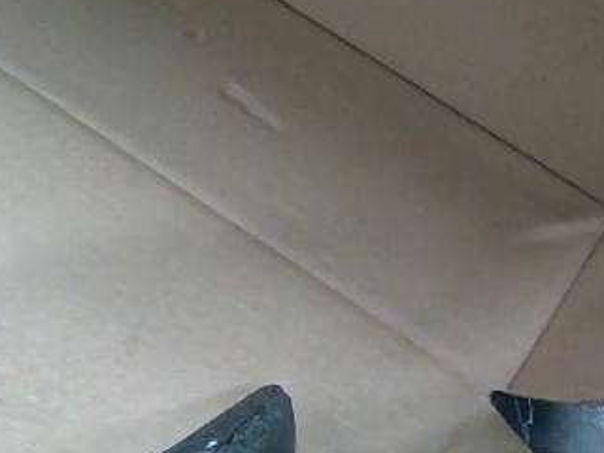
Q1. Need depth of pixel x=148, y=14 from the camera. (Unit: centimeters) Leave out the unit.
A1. 19.4

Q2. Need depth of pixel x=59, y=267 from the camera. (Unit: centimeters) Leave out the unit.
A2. 16.7

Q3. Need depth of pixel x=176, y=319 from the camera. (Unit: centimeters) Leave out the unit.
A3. 16.3

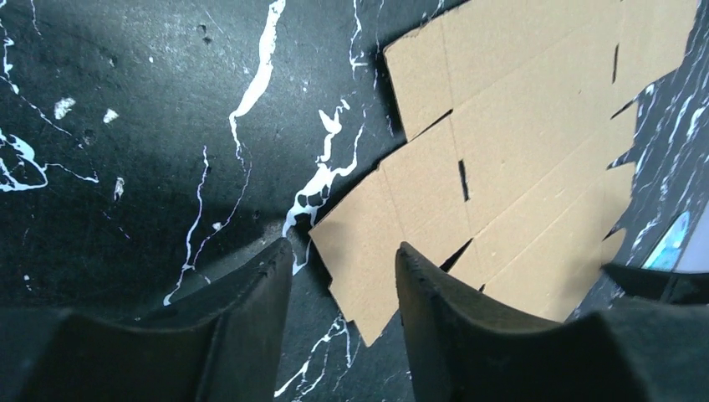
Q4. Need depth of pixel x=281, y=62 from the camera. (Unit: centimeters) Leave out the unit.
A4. 13.9

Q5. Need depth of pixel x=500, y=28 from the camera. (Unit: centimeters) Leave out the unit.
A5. 19.8

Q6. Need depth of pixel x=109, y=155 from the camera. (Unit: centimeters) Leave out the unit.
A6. 11.8

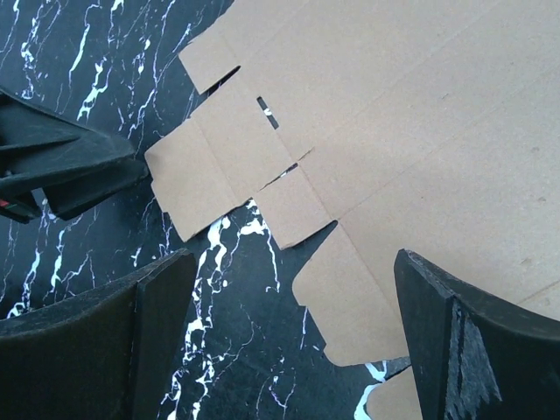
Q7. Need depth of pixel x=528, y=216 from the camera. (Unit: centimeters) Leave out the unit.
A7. 18.5

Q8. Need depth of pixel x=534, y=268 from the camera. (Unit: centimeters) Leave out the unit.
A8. 18.1

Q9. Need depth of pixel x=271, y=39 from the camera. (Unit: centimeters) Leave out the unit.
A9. 27.7

